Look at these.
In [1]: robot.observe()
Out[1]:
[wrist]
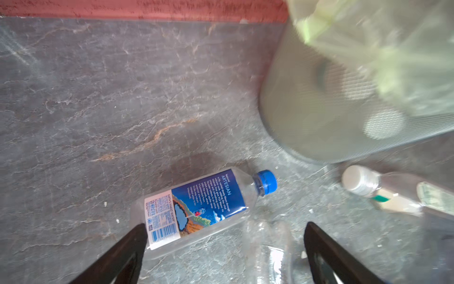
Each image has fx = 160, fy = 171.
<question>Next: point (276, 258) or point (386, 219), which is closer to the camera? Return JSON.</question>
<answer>{"result": "point (276, 258)"}</answer>
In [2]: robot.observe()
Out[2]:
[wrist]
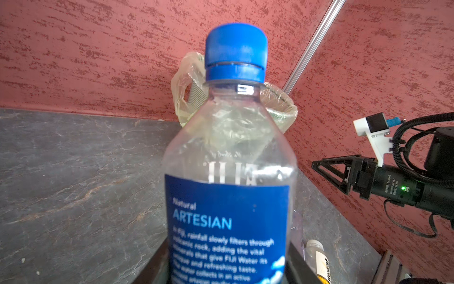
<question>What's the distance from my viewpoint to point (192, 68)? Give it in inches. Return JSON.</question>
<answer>{"result_in": 10.6}</answer>
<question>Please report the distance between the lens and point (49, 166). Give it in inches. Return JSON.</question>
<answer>{"result_in": 13.3}</answer>
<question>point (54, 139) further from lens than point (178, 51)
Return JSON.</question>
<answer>{"result": false}</answer>
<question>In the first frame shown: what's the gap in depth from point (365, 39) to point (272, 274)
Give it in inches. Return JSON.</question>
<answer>{"result_in": 4.6}</answer>
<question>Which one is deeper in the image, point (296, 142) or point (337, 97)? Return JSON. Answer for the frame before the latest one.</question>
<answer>{"result": "point (296, 142)"}</answer>
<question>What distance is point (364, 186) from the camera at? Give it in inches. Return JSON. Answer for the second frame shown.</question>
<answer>{"result_in": 11.3}</answer>
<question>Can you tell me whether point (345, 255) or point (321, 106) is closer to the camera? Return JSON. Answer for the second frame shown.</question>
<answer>{"result": "point (345, 255)"}</answer>
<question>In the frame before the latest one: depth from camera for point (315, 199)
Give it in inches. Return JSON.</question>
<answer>{"result_in": 10.3}</answer>
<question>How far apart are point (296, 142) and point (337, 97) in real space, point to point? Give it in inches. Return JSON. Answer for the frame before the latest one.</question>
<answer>{"result_in": 3.8}</answer>
